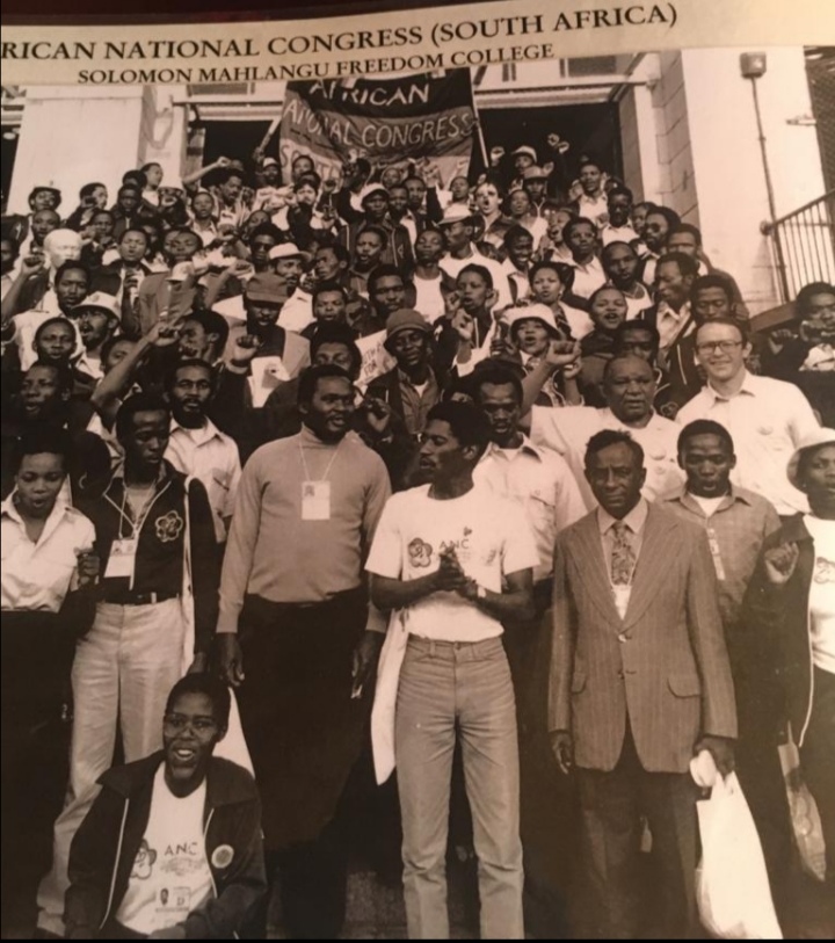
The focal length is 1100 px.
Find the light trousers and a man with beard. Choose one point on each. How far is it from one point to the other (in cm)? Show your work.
Light trousers: at (106, 703), depth ≈ 345.5 cm
Man with beard: at (305, 639), depth ≈ 346.4 cm
Difference across the image ≈ 65.7 cm
Depth difference = 346.4 − 345.5 = 0.9 cm
Straight-line distance = √(difference across the image² + depth difference²) = √(65.7² + 0.9²) = 65.7 cm
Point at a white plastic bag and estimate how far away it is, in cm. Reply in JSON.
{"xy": [733, 869], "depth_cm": 326.8}
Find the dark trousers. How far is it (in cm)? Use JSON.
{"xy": [624, 843], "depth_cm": 331.6}
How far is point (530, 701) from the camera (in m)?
3.387
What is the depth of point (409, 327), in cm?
374.5
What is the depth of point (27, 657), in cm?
347.0
